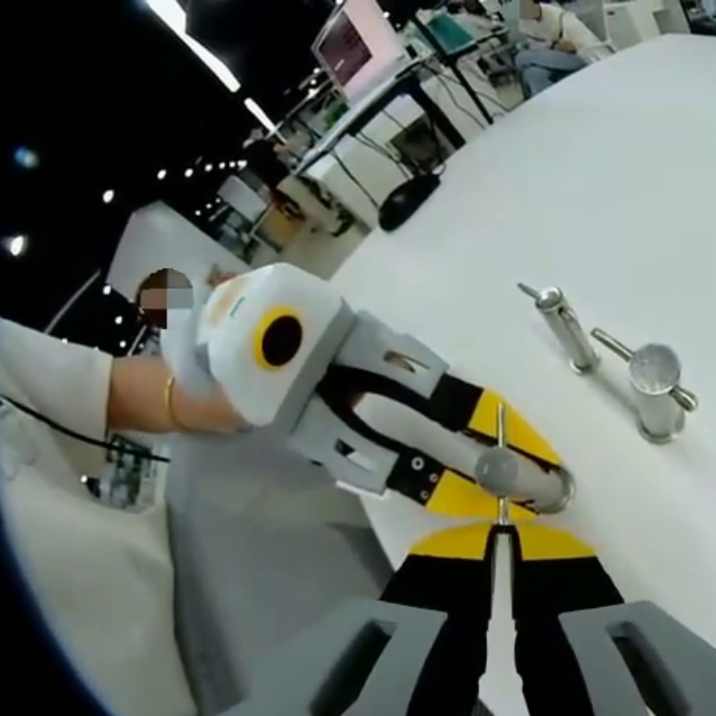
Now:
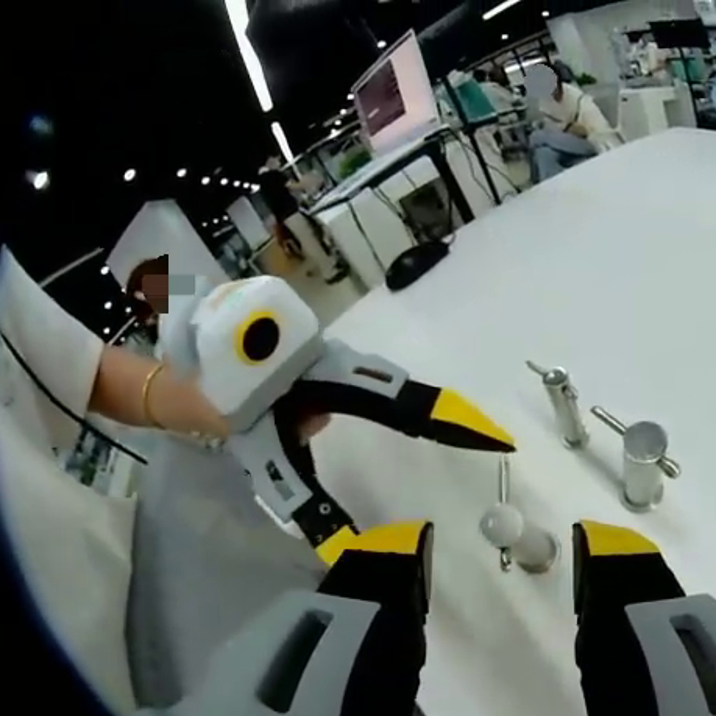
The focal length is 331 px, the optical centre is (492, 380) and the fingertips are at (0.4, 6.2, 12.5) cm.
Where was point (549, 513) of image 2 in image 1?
[562, 448]
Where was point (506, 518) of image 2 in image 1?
[501, 462]
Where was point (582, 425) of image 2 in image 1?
[590, 347]
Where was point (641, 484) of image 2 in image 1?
[656, 417]
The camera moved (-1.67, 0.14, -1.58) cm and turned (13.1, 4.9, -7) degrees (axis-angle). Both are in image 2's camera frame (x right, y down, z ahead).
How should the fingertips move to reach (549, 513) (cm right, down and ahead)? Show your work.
Match in image 1: (562, 448)
Lens distortion: too large to triangulate
Depth by eye ≈ 18.1 cm
Right of the camera ≈ 3.4 cm
Down from the camera ≈ 7.9 cm
From the fingertips = (right, down, depth) − fingertips = (3.4, 7.9, 18.1) − (0.4, 6.2, 12.5) = (3.0, 1.7, 5.6) cm
Between the fingers? no
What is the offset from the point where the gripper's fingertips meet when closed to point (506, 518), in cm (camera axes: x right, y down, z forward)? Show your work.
Match in image 1: (501, 462)
Lens distortion: small
Without the rotation = (501, 462) rotated by (-13.1, -4.9, 7) degrees = (456, 548)
Parallax in x = 456 − 506 = -50 px
Pixels from centre = 456 − 492 = -36 px
Depth = (focal length × move right − pixels from centre × move ahead) ÷ parallax = (331 × (-1.67) − (-36) × (-1.58)) ÷ (-50) = (-552.77 − 56.88) ÷ (-50) = -609.65 ÷ (-50) = 12.2 cm
Right of the camera ≈ 0.6 cm
Down from the camera ≈ 5.4 cm
From the fingertips = (right, down, depth) − fingertips = (0.6, 5.4, 12.2) − (0.4, 6.2, 12.5) = (0.2, -0.8, -0.3) cm
Between the fingers? yes
